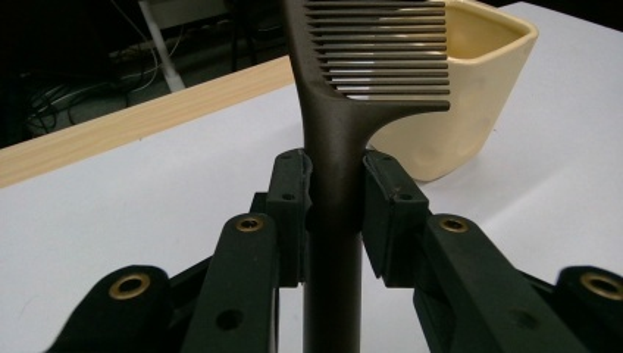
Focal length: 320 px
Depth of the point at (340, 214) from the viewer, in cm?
I'd say 9.9 cm.
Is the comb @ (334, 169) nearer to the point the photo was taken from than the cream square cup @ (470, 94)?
yes
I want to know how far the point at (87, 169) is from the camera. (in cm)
About 28.7 cm.
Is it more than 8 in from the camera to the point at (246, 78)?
yes
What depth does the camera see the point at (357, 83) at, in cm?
The point at (357, 83) sits about 10.4 cm away.
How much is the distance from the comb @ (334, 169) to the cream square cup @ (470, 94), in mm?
roughly 141 mm
